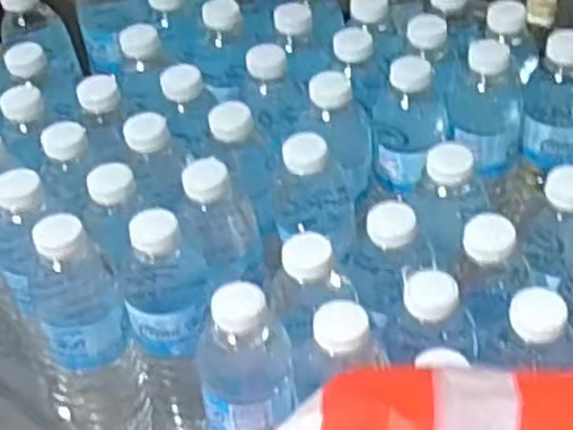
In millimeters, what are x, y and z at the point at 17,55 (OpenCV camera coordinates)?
(-215, -127, 681)

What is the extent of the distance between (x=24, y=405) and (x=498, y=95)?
0.458 metres

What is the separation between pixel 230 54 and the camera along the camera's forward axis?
73.1cm

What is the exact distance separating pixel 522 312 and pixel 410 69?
0.242 m

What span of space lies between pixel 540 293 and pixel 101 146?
1.199ft

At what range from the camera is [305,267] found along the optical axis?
0.501 metres

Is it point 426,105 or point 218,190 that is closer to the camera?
point 218,190

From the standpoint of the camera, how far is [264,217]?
62.3 cm

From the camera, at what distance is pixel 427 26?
671 mm

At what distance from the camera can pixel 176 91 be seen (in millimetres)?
639

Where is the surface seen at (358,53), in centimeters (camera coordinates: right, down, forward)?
(5.8, -12.9, 66.5)

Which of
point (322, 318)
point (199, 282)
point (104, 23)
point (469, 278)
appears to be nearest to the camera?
point (322, 318)

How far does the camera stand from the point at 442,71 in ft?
2.292

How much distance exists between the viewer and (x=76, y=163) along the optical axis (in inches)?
24.79

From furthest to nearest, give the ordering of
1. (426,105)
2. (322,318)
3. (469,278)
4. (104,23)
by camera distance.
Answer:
(104,23) → (426,105) → (469,278) → (322,318)

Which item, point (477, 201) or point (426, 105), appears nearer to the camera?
point (477, 201)

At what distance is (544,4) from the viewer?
0.713 meters

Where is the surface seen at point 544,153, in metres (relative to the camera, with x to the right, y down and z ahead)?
(0.211, -0.050, 0.667)

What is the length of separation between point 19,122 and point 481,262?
372mm

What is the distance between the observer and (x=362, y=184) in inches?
25.76

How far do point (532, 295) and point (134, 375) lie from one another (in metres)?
0.323

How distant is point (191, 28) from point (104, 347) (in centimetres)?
31.3
